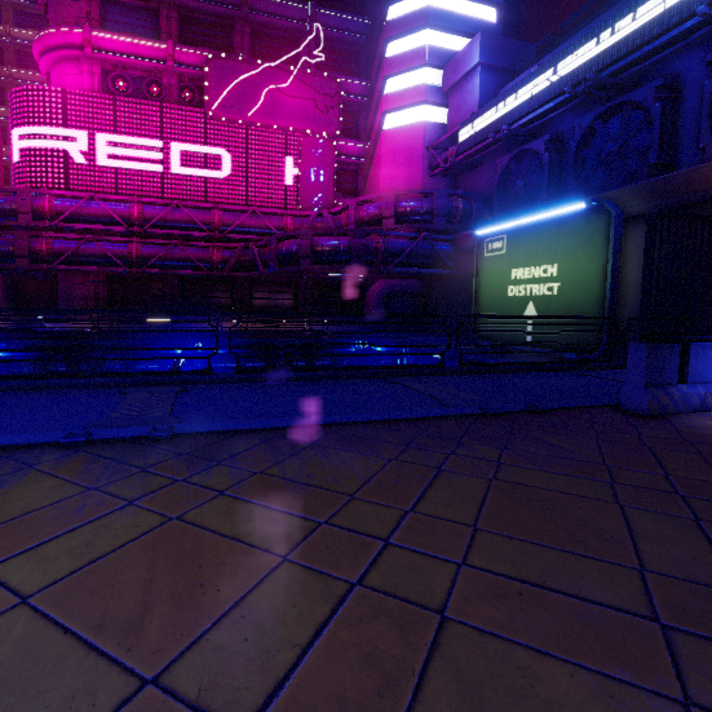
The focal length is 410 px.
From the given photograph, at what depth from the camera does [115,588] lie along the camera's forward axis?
2038 mm

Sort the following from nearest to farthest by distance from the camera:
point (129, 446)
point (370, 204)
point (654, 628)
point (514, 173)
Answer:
1. point (654, 628)
2. point (129, 446)
3. point (514, 173)
4. point (370, 204)

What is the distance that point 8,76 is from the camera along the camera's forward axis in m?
45.9

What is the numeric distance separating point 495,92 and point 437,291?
41.7ft

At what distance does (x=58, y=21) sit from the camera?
85.1ft

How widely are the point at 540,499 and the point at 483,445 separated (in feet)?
4.06

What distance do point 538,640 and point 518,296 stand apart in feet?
61.5

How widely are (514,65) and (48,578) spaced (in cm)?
3120

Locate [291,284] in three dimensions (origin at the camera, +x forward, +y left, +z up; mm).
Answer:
(33151, 5314, 5815)

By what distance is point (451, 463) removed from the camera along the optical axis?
392cm

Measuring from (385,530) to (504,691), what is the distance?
1.15 m

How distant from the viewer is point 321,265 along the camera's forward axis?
22303 mm

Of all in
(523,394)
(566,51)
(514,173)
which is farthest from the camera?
(514,173)

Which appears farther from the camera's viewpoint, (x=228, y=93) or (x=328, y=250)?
(x=228, y=93)

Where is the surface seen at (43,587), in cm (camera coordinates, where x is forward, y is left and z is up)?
(202, 156, -115)

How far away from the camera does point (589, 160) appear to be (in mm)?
19063

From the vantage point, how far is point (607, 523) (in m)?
2.92

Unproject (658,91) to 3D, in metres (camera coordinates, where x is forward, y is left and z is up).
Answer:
(15.93, -11.38, 10.03)

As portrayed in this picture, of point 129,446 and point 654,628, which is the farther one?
point 129,446

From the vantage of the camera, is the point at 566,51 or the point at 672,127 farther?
the point at 566,51

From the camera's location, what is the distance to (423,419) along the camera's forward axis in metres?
5.41

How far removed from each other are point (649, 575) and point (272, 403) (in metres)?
5.03

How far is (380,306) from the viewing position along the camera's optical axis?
1062 inches
